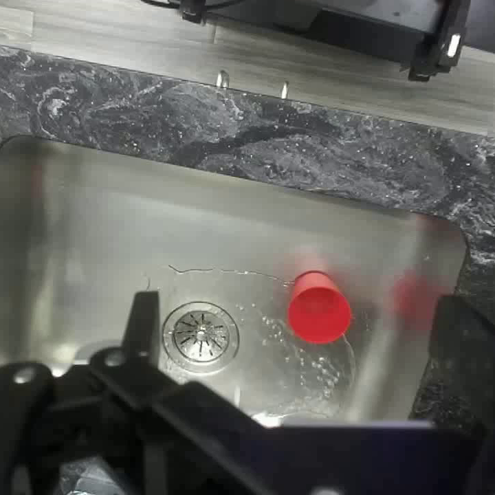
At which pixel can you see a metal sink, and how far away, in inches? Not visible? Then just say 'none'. column 144, row 220, 28 inches
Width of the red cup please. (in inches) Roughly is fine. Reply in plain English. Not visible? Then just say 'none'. It's about 3 inches across.
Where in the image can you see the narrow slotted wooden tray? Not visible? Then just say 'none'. none
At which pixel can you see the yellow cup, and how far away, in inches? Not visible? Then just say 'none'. none
